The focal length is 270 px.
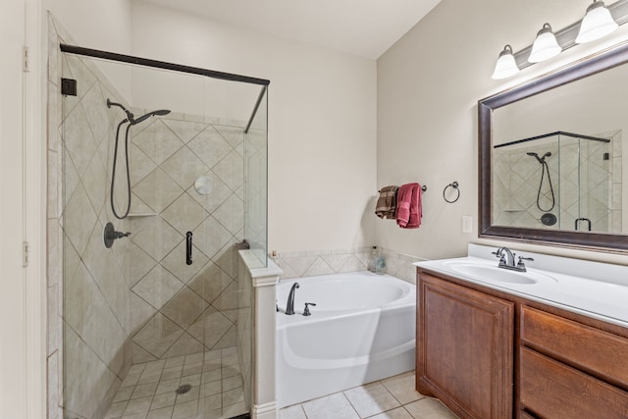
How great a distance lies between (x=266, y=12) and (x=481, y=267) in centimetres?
248

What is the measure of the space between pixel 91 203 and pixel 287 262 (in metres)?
1.56

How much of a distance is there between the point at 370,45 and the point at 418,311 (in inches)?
97.2

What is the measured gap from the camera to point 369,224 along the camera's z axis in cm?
288

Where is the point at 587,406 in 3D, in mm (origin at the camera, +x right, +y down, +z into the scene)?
(926, 668, 902)

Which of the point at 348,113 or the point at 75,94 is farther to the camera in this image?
the point at 348,113

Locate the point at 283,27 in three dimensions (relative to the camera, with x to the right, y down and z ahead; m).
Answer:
(-0.28, -1.62, 2.38)

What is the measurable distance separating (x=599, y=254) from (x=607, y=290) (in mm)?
254

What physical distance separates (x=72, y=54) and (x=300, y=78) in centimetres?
178

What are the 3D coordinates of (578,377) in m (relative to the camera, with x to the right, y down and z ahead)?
(0.92, 0.58, 0.93)

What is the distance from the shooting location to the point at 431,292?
1553 millimetres

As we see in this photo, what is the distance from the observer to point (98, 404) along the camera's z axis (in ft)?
4.64

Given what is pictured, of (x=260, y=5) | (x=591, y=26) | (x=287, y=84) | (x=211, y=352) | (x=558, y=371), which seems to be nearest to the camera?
(x=558, y=371)

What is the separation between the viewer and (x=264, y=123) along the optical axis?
1.62m

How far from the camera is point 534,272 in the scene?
56.3 inches

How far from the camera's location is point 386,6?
2141 millimetres

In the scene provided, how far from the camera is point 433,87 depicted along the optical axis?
2.21 metres

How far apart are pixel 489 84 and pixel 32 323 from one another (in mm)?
2648

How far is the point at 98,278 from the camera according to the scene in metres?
1.46

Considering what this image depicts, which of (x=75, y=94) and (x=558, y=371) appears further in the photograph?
(x=75, y=94)

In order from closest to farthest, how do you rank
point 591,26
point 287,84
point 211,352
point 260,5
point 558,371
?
point 558,371
point 591,26
point 211,352
point 260,5
point 287,84

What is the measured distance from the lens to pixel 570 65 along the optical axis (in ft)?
4.50
